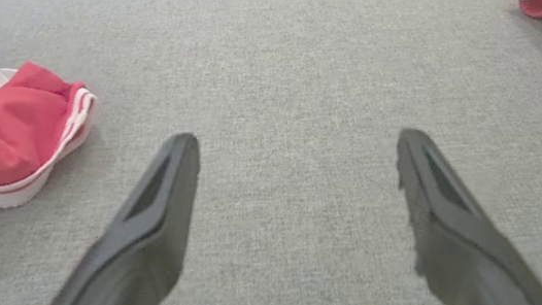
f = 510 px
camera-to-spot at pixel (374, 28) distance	338 mm
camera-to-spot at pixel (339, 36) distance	333 mm
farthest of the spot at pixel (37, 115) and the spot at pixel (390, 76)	The spot at pixel (390, 76)
